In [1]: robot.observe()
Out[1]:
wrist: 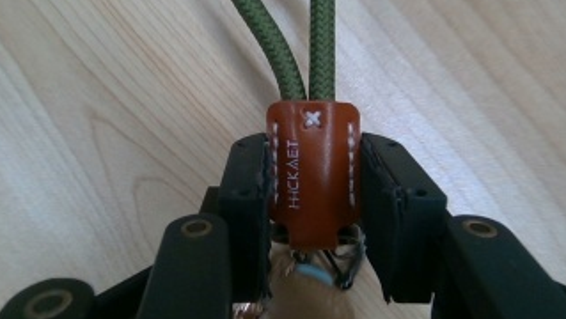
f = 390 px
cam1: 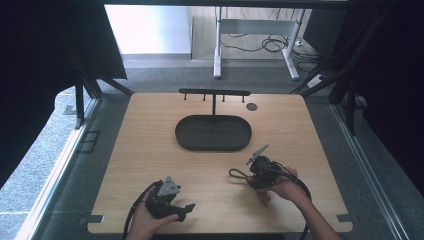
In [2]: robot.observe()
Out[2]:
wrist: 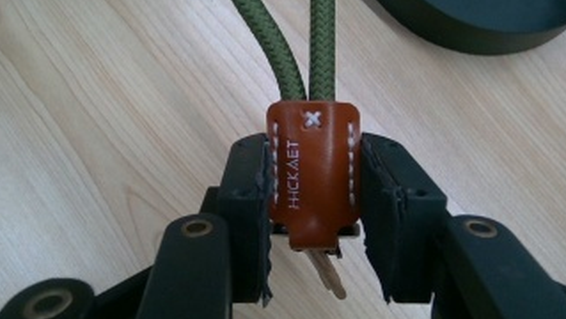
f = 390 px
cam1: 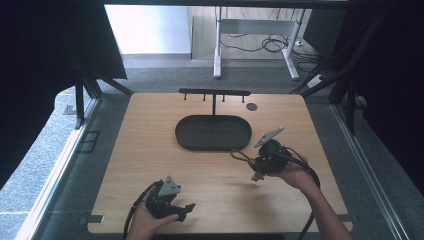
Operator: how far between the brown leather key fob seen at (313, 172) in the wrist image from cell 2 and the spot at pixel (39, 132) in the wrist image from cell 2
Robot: The direct distance between the brown leather key fob seen at (313, 172) in the wrist image from cell 2 and the spot at pixel (39, 132) in the wrist image from cell 2 works out to 19.0 centimetres.
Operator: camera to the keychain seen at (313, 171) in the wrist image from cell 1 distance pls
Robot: The camera is separated from the keychain seen at (313, 171) in the wrist image from cell 1 by 9.4 centimetres.
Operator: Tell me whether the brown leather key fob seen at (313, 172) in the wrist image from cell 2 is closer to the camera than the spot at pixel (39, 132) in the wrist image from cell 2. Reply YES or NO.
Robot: YES
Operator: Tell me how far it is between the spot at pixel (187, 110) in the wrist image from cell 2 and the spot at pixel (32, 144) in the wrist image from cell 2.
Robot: The estimated distance from the spot at pixel (32, 144) in the wrist image from cell 2 to the spot at pixel (187, 110) in the wrist image from cell 2 is 8.9 centimetres.
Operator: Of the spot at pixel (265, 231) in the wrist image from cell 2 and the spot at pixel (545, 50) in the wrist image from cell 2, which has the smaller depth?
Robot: Of the spot at pixel (265, 231) in the wrist image from cell 2 and the spot at pixel (545, 50) in the wrist image from cell 2, nearest the camera position is the spot at pixel (265, 231) in the wrist image from cell 2.
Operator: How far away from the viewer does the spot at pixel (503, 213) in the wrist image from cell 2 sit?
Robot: The distance between the camera and the spot at pixel (503, 213) in the wrist image from cell 2 comes out to 21.0 centimetres.
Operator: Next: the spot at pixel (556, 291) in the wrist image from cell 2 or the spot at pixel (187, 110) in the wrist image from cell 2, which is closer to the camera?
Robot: The spot at pixel (556, 291) in the wrist image from cell 2 and the spot at pixel (187, 110) in the wrist image from cell 2 differ in depth, and the closer of them is the spot at pixel (556, 291) in the wrist image from cell 2.
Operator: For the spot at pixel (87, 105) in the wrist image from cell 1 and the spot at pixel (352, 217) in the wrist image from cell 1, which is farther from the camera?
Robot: Of the spot at pixel (87, 105) in the wrist image from cell 1 and the spot at pixel (352, 217) in the wrist image from cell 1, the camera is farther from the spot at pixel (87, 105) in the wrist image from cell 1.
